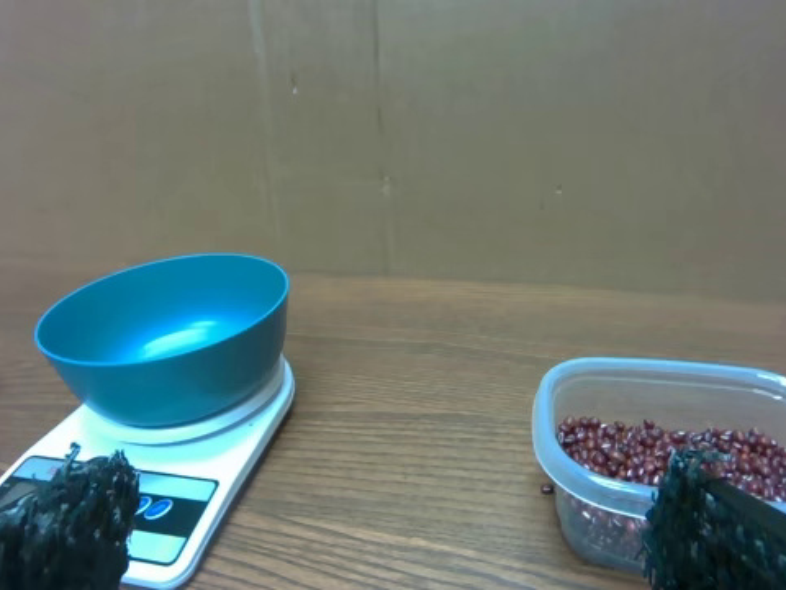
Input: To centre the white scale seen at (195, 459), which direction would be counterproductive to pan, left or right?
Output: Right
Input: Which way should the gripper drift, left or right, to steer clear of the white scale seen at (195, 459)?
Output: Right
